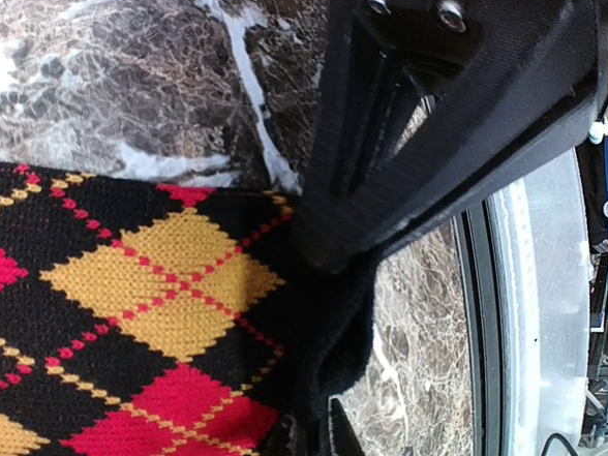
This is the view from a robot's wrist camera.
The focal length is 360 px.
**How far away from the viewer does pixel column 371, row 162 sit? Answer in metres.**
0.091 m

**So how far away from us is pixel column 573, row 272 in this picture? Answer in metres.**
0.368 m

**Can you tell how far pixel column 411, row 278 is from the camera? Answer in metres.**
0.137 m

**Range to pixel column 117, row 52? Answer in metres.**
0.074 m

